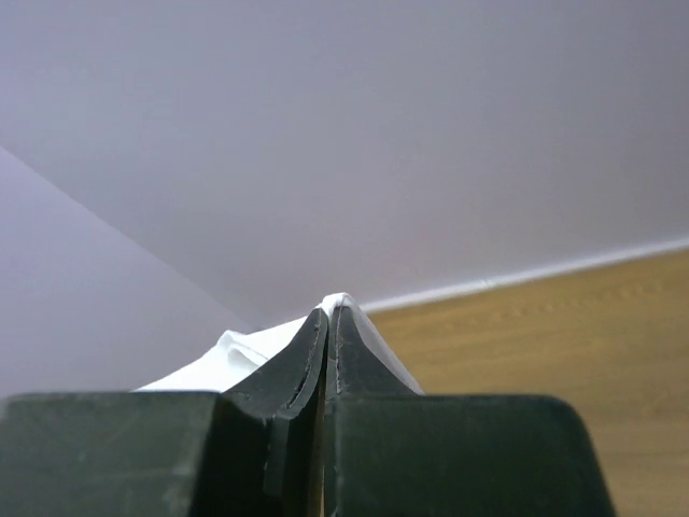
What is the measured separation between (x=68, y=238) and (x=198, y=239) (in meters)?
0.242

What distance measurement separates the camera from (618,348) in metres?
0.596

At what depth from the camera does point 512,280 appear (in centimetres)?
77.0

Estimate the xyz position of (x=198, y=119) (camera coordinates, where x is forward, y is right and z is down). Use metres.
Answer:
(0.629, -0.220, -0.212)

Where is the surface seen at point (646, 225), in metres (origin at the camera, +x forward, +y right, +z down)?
(0.633, 0.451, -0.054)

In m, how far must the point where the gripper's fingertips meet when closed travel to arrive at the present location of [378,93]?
0.465

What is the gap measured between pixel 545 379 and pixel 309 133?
50.2 cm

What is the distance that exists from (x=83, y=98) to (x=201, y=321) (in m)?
0.547

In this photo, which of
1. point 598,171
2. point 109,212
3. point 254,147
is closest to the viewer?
point 598,171

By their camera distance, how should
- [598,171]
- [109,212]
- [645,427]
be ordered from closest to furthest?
[645,427] < [598,171] < [109,212]

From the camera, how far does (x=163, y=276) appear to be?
960mm

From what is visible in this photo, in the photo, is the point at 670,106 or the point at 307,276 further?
the point at 307,276

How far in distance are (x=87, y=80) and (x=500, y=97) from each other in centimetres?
57.4

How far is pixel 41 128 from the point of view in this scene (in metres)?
0.700

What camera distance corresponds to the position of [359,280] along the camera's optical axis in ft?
2.884

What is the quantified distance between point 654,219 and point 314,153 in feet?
1.676

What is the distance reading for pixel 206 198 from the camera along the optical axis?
76.5 cm

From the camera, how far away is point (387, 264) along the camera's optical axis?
81.9 cm

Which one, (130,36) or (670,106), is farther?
(130,36)

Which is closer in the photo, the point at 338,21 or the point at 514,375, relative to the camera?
the point at 338,21

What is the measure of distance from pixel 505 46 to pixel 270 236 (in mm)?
511

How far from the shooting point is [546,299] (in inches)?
27.89

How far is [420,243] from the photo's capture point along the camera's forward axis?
0.758 m

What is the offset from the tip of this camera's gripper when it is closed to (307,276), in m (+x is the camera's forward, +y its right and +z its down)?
(0.750, -0.077, 0.012)

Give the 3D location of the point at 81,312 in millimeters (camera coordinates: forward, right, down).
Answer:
(804, -506, 98)

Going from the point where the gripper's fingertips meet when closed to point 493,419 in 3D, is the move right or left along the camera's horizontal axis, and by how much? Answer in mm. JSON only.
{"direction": "right", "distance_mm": 16}

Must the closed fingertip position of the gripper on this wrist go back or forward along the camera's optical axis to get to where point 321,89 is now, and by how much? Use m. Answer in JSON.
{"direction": "forward", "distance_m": 0.408}
